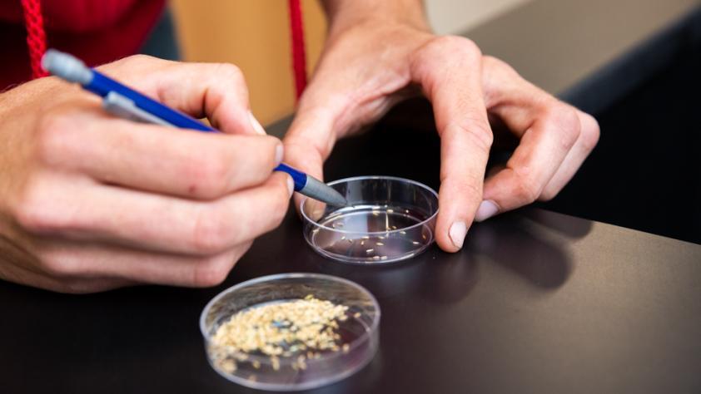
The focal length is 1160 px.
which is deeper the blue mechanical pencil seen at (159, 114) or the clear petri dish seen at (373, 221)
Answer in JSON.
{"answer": "clear petri dish"}
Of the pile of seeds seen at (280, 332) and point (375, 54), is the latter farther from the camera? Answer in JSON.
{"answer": true}
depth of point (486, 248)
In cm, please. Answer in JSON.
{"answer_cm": 45.8}
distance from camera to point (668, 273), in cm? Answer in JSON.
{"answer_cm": 43.2}
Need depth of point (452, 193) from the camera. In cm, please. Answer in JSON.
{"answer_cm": 47.5}
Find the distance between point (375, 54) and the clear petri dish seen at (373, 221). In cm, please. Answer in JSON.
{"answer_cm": 11.7}
